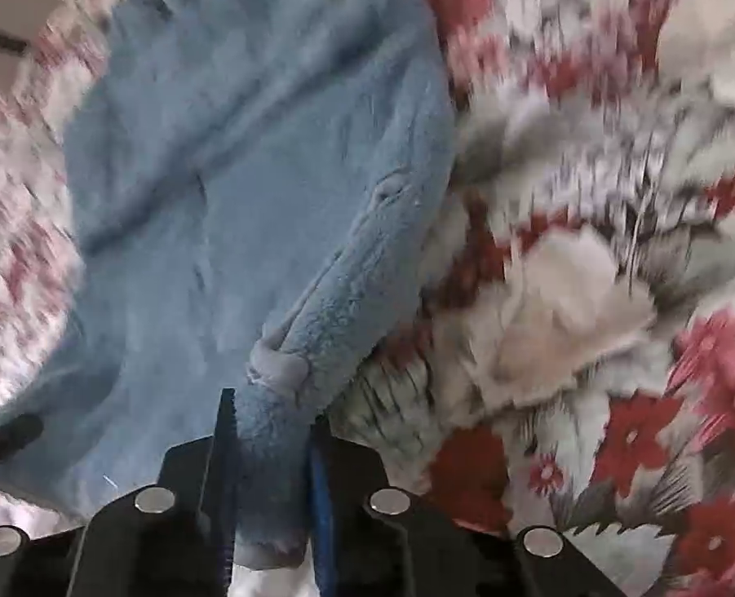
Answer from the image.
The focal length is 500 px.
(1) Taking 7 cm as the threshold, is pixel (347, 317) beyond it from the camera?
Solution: Yes.
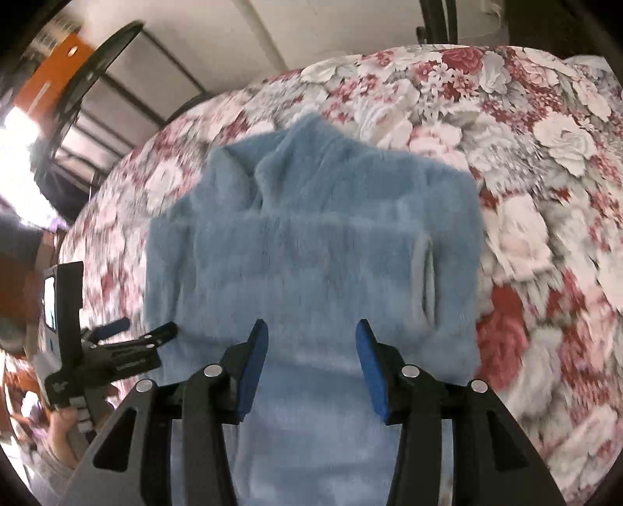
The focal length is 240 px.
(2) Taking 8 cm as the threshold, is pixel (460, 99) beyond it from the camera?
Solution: Yes.
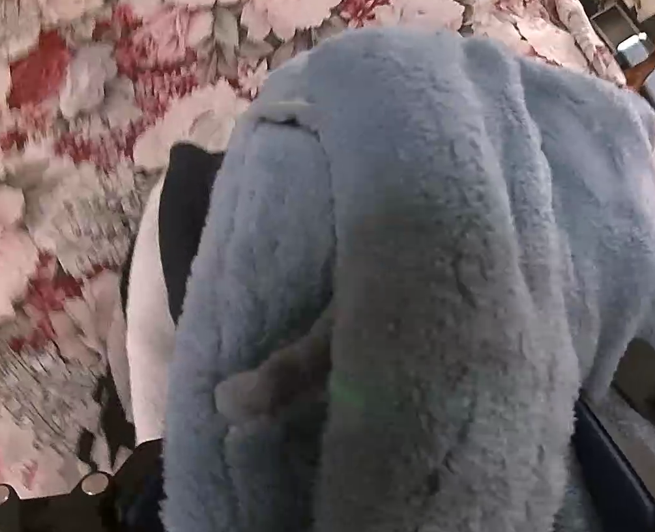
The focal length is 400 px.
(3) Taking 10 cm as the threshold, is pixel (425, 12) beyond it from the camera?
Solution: Yes.
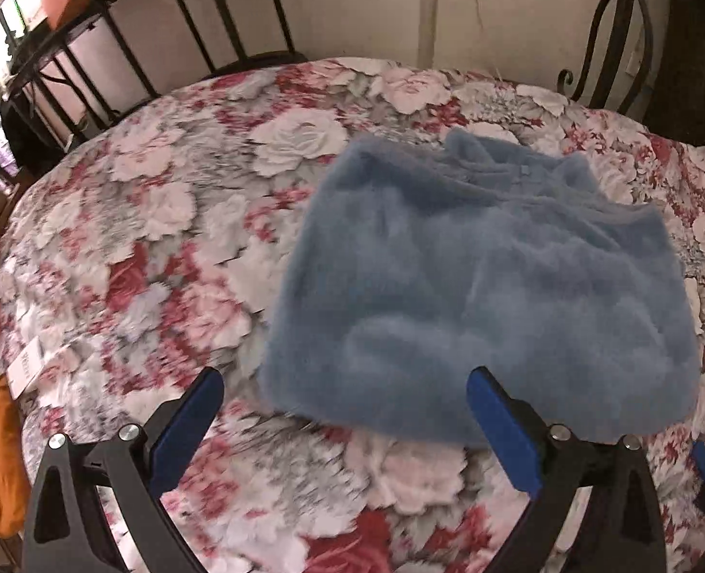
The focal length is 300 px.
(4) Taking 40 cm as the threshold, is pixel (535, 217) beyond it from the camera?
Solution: No.
